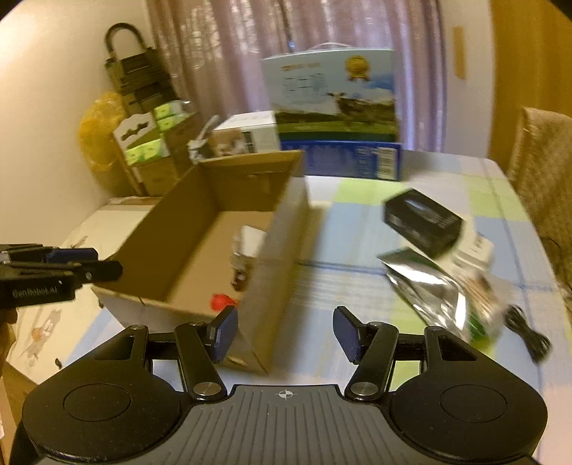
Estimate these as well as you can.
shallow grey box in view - False
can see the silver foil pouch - True
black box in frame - True
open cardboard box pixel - (272, 250)
